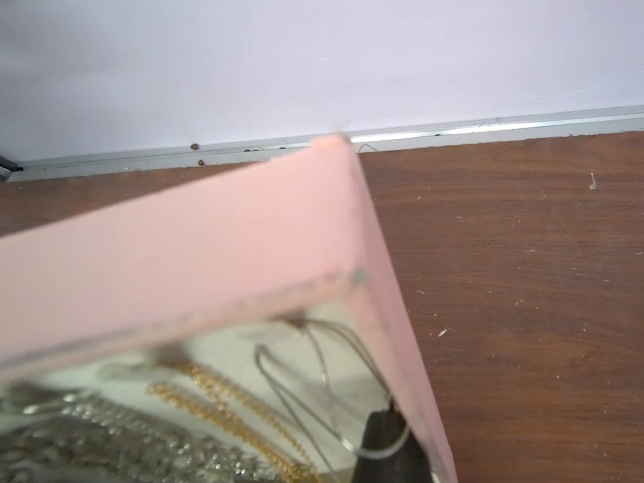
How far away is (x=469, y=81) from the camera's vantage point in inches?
12.47

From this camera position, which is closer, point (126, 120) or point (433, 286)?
point (433, 286)

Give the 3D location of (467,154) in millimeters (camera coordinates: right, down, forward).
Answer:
(165, -90, 338)

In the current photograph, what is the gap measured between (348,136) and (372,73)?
0.273 ft

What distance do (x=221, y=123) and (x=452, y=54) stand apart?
0.992 feet

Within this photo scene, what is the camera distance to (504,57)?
288mm

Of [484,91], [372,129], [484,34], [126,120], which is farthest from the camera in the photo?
[126,120]

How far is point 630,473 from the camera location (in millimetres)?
178

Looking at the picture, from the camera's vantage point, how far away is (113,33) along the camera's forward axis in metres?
0.390

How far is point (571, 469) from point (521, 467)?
31 millimetres

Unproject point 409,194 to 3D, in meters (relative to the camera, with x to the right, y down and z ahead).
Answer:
(0.097, -0.048, 0.337)

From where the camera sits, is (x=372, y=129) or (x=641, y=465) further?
(x=372, y=129)

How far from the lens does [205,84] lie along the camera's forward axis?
41.4 centimetres

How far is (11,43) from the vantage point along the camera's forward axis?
17.23 inches

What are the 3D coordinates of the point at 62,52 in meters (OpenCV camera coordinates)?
(-0.291, -0.203, 0.430)

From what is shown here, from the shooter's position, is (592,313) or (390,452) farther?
(592,313)

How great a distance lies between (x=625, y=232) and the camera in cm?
24.4

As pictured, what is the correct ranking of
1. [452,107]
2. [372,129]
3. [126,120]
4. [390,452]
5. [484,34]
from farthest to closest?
1. [126,120]
2. [372,129]
3. [452,107]
4. [484,34]
5. [390,452]

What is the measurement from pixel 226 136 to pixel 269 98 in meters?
0.099

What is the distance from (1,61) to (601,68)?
67.9 centimetres

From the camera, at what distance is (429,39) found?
29.7 cm

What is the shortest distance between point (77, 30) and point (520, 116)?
493 millimetres

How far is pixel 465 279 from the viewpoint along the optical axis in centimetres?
27.3
